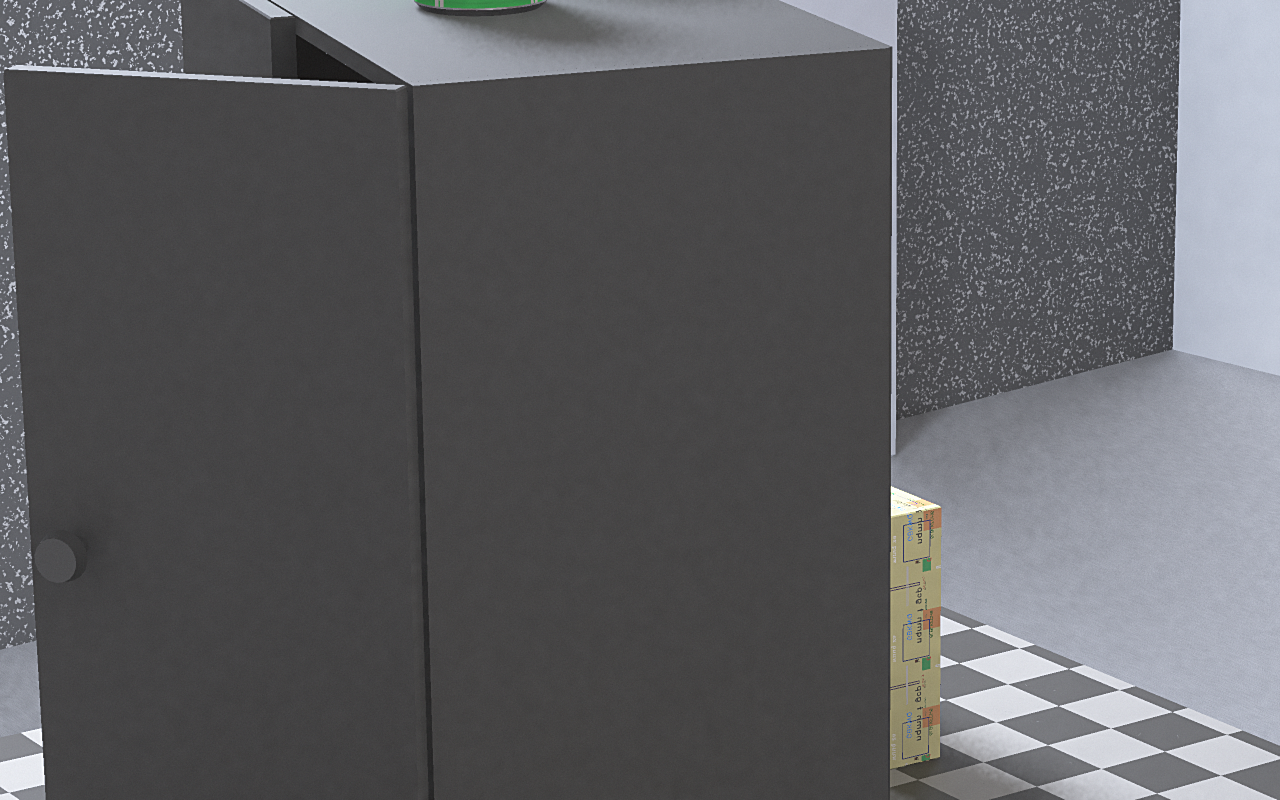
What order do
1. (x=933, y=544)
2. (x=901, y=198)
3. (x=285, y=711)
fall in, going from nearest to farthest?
(x=285, y=711) < (x=933, y=544) < (x=901, y=198)

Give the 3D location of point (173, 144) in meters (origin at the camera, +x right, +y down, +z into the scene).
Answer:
(-0.234, -0.128, 1.953)

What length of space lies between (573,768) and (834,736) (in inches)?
5.81

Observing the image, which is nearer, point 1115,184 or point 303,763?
point 303,763

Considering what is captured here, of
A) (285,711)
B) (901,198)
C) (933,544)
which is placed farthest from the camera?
(901,198)

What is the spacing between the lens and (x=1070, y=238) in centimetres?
566.5

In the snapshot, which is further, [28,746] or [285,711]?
[28,746]

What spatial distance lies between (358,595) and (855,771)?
29.8cm

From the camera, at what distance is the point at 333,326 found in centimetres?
194.9

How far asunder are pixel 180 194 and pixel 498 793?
1.155 ft

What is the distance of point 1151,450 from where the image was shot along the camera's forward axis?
5.337 meters

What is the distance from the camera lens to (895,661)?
7.809 feet

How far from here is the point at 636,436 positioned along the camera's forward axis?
2.000 metres

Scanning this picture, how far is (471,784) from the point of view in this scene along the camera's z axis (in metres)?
2.017

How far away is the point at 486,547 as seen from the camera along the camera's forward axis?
198.7 centimetres

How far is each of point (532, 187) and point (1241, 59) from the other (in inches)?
151.08

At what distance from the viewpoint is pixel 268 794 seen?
6.667 feet

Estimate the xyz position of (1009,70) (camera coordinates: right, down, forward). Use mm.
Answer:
(524, -467, 5514)

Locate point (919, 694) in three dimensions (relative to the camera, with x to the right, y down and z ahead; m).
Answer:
(0.172, 0.181, 2.396)

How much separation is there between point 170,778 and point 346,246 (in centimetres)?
31.5

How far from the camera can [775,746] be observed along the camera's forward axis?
2072 mm

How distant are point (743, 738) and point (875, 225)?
0.926 feet

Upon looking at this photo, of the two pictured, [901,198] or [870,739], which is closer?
[870,739]
